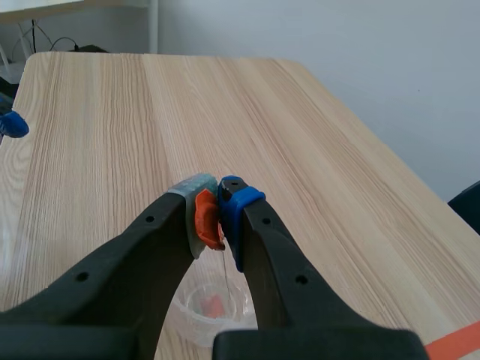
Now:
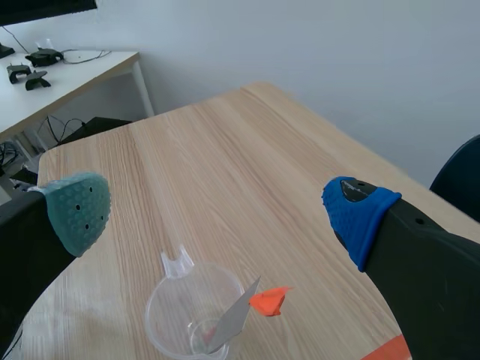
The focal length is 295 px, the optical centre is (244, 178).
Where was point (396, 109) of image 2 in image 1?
[406, 129]
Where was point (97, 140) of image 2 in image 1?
[102, 60]
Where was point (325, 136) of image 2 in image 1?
[352, 128]
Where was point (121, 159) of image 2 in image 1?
[127, 86]
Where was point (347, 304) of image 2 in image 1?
[365, 303]
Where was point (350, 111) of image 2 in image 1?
[362, 118]
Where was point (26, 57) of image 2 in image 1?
out of view
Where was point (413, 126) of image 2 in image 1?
[416, 150]
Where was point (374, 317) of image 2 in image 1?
[392, 323]
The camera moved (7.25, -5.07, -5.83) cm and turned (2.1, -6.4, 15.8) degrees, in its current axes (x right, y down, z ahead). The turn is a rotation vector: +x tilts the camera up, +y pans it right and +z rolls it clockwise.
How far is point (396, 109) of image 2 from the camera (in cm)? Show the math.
Match in image 1: (406, 129)
Lens distortion: small
With the camera's turn undone = (406, 129) rotated by (-2.1, 6.4, -15.8) degrees = (430, 88)
Disparity in x = 430 - 396 = 34 px
Pixels from centre = 430 - 244 = 186 px
Depth = (focal length × move right - pixels from centre × move ahead) / disparity = (295 × 7.25 - 186 × (-5.83)) / 34 = (2138.75 - (-1084.38)) / 34 = 3223.13 / 34 = 94.8 cm
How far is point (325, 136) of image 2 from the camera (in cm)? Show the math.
Match in image 1: (352, 128)
Lens distortion: small
With the camera's turn undone = (352, 128) rotated by (-2.1, 6.4, -15.8) degrees = (372, 104)
Disparity in x = 372 - 325 = 47 px
Pixels from centre = 372 - 244 = 128 px
Depth = (focal length × move right - pixels from centre × move ahead) / disparity = (295 × 7.25 - 128 × (-5.83)) / 47 = (2138.75 - (-746.24)) / 47 = 2884.99 / 47 = 61.4 cm
